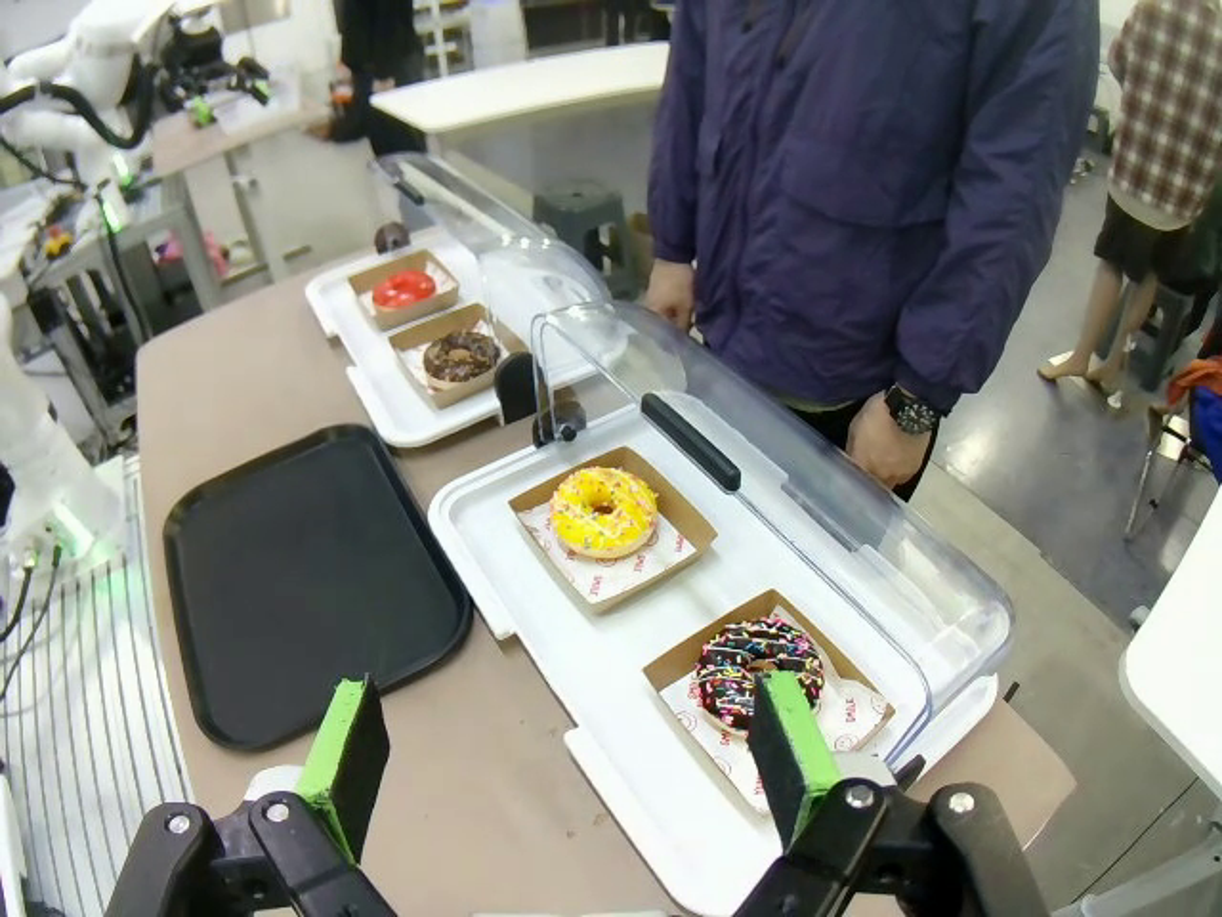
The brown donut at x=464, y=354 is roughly 89 mm across.
